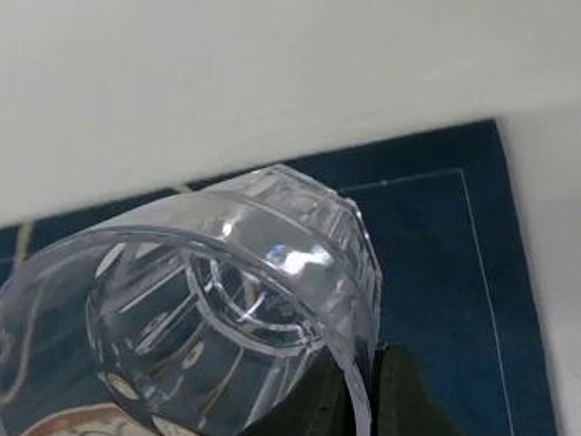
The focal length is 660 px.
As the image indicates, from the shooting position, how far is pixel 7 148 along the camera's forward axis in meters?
0.372

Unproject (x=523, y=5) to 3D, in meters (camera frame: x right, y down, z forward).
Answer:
(0.093, -0.085, 0.257)

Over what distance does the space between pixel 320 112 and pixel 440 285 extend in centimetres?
9.3

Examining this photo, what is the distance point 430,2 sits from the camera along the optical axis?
0.273m

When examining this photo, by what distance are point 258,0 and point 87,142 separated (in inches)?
4.51

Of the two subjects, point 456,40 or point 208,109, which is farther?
point 208,109

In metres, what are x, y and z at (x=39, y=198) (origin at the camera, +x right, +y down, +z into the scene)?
(-0.130, -0.009, 0.366)

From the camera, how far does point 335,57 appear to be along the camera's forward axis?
0.292m

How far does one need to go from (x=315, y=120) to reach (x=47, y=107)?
147mm

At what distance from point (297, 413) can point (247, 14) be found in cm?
24.3

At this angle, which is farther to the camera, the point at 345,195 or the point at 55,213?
the point at 55,213

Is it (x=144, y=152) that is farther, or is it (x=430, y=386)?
(x=144, y=152)

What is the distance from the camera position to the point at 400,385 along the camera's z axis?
0.111 m

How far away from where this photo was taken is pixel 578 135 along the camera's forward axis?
251mm

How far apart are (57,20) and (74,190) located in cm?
8.4

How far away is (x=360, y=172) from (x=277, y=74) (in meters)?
0.059

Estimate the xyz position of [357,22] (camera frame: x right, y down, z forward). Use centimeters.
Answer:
(2.9, -8.4, 28.7)

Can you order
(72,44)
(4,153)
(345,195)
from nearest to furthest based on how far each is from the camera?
(345,195) < (72,44) < (4,153)

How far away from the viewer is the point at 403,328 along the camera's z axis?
28.6 centimetres

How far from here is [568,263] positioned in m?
0.255

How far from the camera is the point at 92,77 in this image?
0.346 metres

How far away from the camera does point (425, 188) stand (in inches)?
10.96

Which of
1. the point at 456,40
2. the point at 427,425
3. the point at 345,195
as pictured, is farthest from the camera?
the point at 345,195
